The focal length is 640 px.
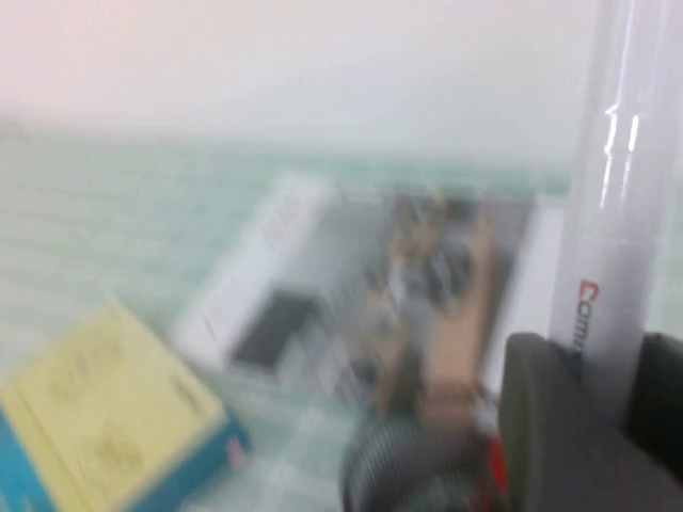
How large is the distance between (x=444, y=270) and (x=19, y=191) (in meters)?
0.533

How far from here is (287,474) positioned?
407mm

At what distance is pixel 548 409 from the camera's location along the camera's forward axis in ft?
0.249

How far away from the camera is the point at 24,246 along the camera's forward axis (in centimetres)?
67.8

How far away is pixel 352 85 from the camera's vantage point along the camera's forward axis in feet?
1.959

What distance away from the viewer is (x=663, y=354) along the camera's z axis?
3.99 inches

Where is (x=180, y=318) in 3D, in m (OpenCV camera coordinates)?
(-0.126, 0.046, 0.537)

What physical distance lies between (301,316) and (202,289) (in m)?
0.105

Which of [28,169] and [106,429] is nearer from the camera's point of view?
[106,429]

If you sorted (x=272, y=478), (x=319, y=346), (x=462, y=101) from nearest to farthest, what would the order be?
(x=272, y=478) → (x=319, y=346) → (x=462, y=101)

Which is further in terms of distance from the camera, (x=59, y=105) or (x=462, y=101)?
(x=59, y=105)

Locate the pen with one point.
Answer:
(615, 204)

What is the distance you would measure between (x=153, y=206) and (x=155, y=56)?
0.161m

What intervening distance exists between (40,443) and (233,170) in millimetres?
340

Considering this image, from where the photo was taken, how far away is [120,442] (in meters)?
0.424

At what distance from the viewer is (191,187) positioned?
67.8 cm

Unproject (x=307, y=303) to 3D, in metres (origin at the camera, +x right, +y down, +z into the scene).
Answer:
(-0.020, 0.032, 0.511)

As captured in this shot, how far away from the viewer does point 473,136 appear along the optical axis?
57.8 cm
